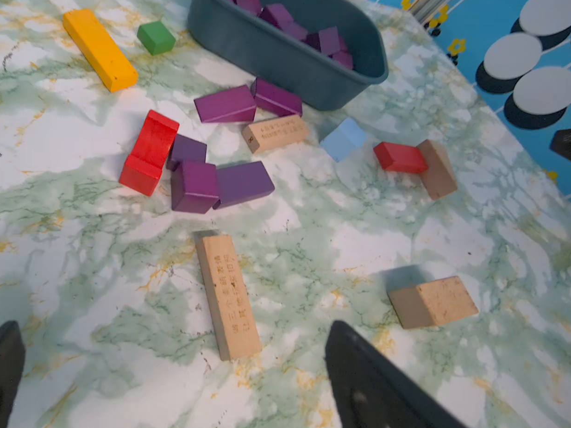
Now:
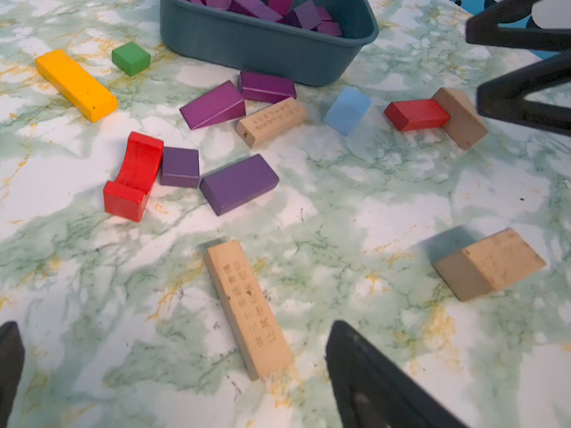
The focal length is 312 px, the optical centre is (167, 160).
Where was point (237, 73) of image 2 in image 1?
[252, 79]
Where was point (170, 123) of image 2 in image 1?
[183, 111]
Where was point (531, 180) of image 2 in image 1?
[480, 239]
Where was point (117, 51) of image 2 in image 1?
[144, 27]
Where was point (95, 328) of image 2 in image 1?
[90, 287]
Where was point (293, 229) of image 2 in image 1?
[278, 236]
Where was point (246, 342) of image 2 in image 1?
[224, 327]
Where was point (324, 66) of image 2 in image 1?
[332, 93]
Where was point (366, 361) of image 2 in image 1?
on the gripper
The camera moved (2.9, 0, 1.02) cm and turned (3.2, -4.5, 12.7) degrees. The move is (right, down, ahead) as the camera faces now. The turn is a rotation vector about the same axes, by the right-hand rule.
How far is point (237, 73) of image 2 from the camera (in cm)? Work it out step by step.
Match in image 1: (252, 79)
Lens distortion: small
With the camera's turn undone = (252, 79) rotated by (-3.2, 4.5, -12.7) degrees = (259, 76)
Parallax in x = 259 - 237 = 22 px
Pixels from centre = 259 - 167 = 92 px
Depth = (focal length × move right - pixels from centre × move ahead) / parallax = (312 × 2.9 - 92 × 1.02) / 22 = (904.8 - 93.84) / 22 = 810.96 / 22 = 36.9 cm
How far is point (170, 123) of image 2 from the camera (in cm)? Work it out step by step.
Match in image 1: (183, 111)
Lens distortion: small
With the camera's turn undone = (183, 111) rotated by (-3.2, 4.5, -12.7) degrees = (198, 123)
Parallax in x = 198 - 170 = 28 px
Pixels from centre = 198 - 167 = 31 px
Depth = (focal length × move right - pixels from centre × move ahead) / parallax = (312 × 2.9 - 31 × 1.02) / 28 = (904.8 - 31.62) / 28 = 873.18 / 28 = 31.2 cm
